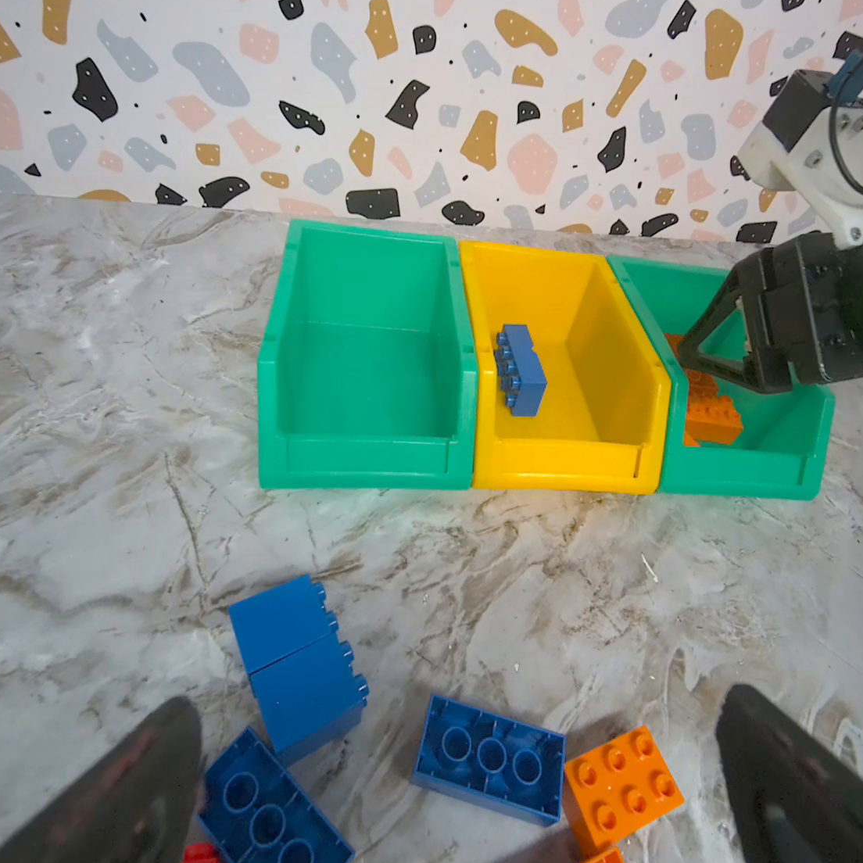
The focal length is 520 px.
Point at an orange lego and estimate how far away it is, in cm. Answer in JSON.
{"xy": [621, 787], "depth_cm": 22.9}
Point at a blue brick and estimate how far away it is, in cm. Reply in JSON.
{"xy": [522, 377], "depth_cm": 37.2}
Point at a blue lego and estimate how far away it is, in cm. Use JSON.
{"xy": [491, 761], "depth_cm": 23.1}
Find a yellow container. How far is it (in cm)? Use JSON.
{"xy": [595, 449], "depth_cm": 32.0}
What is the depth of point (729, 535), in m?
0.354
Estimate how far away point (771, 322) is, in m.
0.265
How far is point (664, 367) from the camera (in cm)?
33.1
